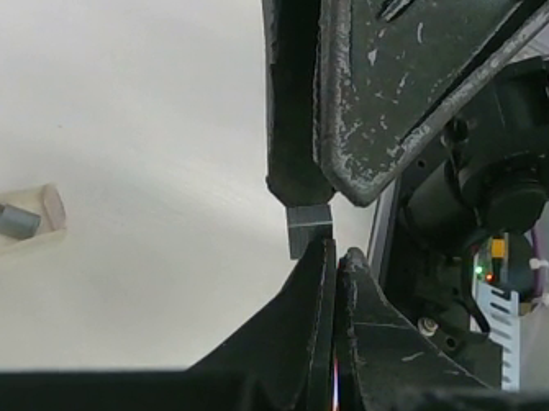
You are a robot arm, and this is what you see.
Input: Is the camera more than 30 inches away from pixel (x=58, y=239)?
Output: No.
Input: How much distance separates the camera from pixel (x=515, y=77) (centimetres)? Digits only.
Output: 36.6
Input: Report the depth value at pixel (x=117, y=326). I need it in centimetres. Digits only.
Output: 36.0
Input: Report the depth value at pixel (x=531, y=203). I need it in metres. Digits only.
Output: 0.364
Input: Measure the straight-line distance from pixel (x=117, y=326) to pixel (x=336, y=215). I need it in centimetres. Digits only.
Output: 17.3
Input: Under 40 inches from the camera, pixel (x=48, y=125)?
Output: Yes.
